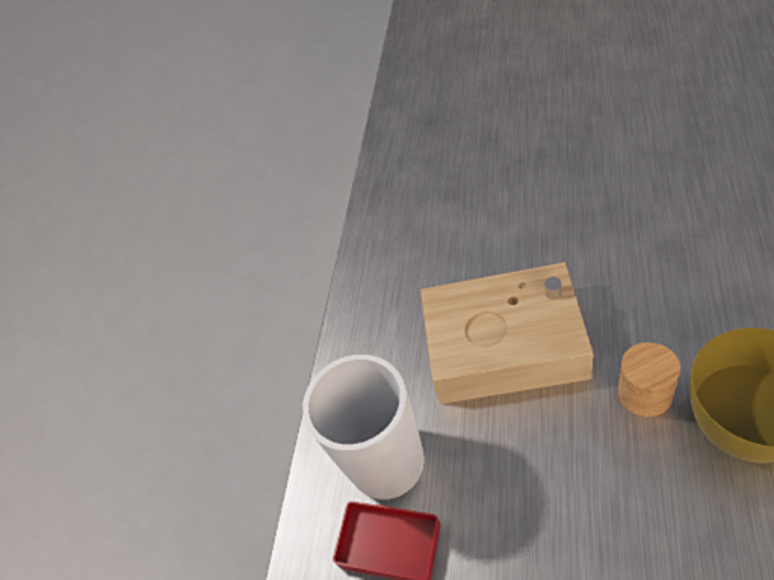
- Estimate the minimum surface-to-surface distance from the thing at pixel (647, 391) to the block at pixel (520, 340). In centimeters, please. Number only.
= 2.7
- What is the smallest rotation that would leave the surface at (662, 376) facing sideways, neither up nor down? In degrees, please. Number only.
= 90
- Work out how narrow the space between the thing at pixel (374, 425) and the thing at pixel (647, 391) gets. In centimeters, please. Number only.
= 19.5
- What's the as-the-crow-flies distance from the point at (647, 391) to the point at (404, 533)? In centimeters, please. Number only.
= 25.5
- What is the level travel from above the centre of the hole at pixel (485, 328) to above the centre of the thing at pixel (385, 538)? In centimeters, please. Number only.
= 21.9
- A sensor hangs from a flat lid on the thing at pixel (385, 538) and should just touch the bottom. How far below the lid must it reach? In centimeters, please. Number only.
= 1.5
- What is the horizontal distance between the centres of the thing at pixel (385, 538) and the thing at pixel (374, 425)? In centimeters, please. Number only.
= 8.0
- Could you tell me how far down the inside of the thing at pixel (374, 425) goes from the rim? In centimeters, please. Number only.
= 12.4
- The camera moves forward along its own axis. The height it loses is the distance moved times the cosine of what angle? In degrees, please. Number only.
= 38
